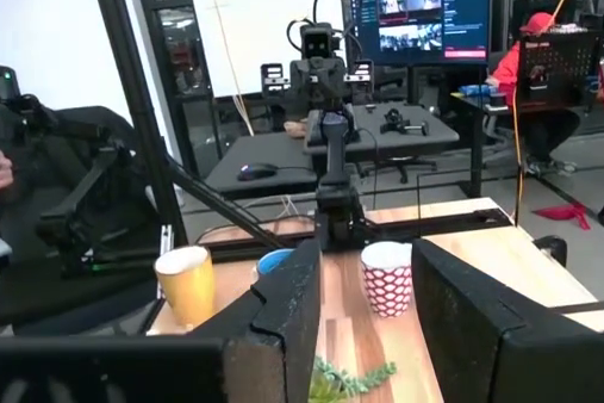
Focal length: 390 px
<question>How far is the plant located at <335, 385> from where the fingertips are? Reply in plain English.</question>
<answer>Straight-line range from the fingertips to the plant located at <335, 385>: 40.3cm.</answer>
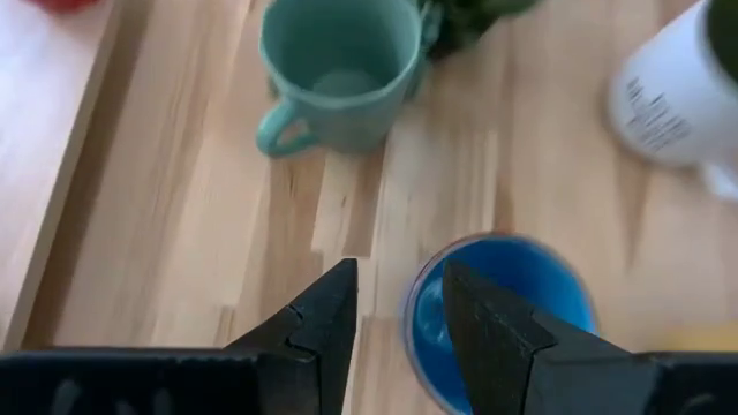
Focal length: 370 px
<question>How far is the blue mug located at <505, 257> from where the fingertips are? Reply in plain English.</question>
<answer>Straight-line range from the fingertips to the blue mug located at <505, 257>: 9.9cm.</answer>
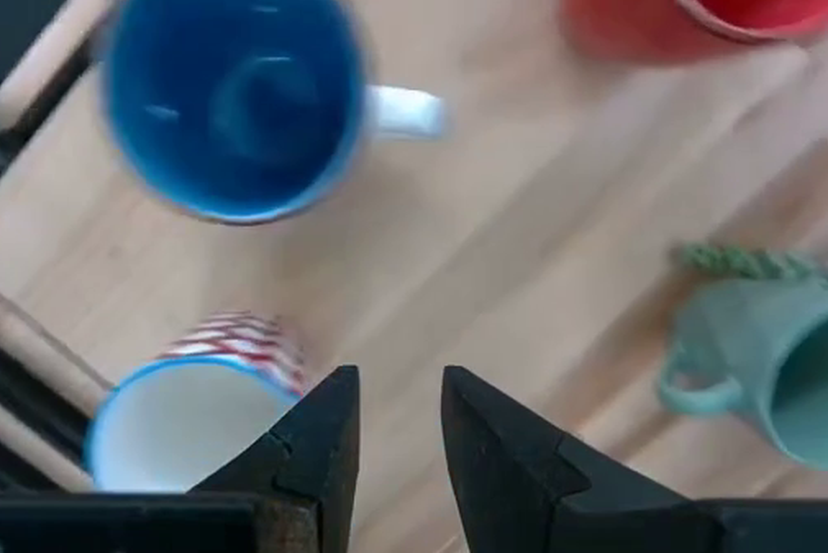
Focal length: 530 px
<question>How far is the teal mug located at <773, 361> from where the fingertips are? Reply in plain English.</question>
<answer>Straight-line range from the fingertips to the teal mug located at <773, 361>: 22.9cm.</answer>
